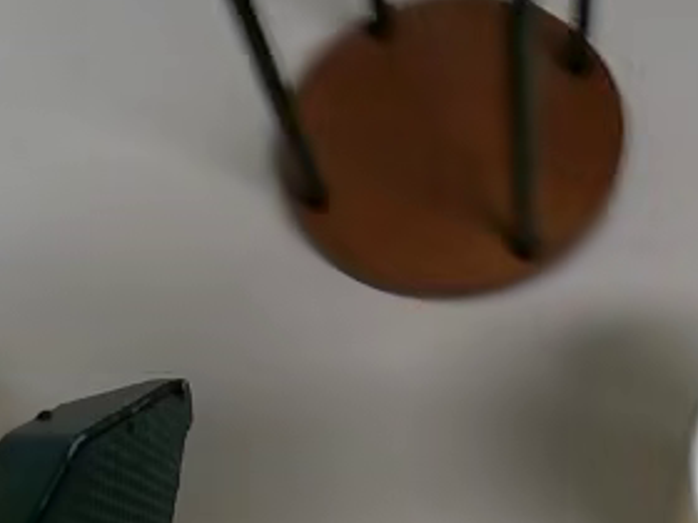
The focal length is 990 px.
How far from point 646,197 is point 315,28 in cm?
12.2

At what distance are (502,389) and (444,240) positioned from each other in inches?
1.86

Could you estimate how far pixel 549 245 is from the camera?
284 millimetres

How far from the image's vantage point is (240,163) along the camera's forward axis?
316 mm

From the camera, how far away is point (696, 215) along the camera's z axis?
289mm

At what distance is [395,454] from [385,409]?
0.044 ft

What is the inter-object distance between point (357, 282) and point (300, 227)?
0.026 m

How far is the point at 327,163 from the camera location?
1.004 feet

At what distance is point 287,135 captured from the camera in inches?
10.58

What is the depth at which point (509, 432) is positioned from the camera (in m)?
0.270

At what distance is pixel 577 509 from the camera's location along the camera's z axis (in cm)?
25.8

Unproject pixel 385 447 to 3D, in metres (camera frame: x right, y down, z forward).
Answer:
(0.010, 0.052, 0.273)

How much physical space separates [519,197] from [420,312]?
5.3cm

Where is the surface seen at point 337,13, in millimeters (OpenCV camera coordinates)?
(-3, -82, 333)

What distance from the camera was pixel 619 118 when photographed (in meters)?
0.298

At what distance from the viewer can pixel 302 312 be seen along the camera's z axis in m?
0.293

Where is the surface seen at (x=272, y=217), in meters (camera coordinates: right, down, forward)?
(-0.023, -0.013, 0.307)
